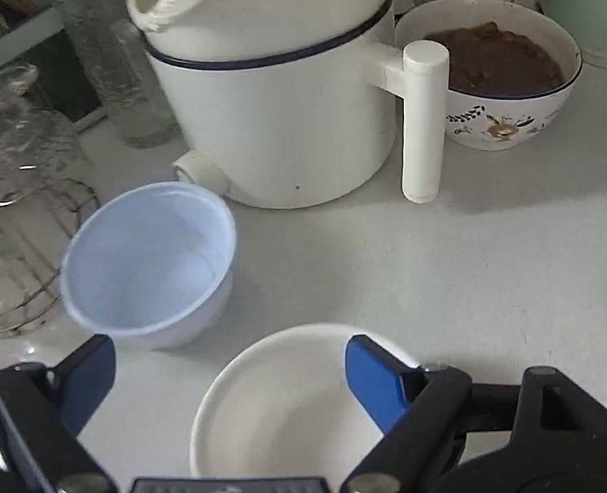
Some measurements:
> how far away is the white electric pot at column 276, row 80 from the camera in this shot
About 259 mm
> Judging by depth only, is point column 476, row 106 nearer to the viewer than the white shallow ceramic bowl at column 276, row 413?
No
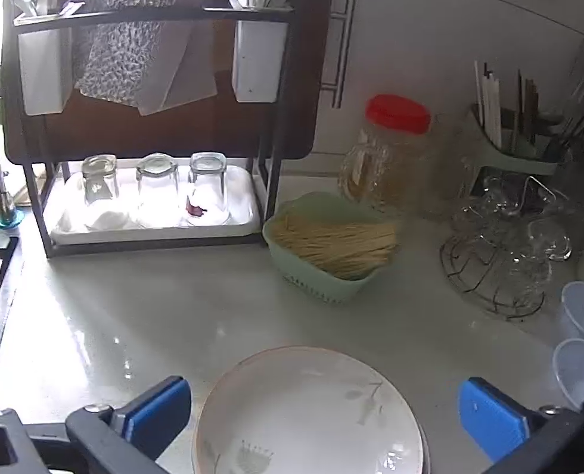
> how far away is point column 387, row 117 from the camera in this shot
About 583 mm
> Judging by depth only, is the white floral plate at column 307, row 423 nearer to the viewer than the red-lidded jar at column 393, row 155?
Yes
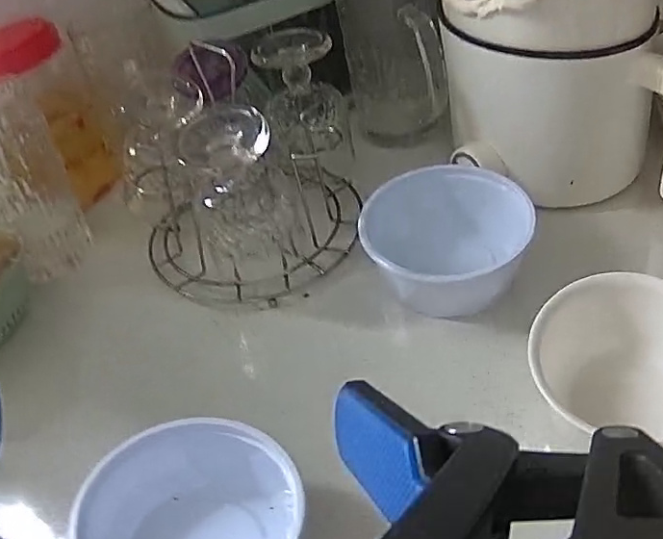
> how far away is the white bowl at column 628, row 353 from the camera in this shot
About 411 mm
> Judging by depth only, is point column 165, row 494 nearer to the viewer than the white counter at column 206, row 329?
Yes
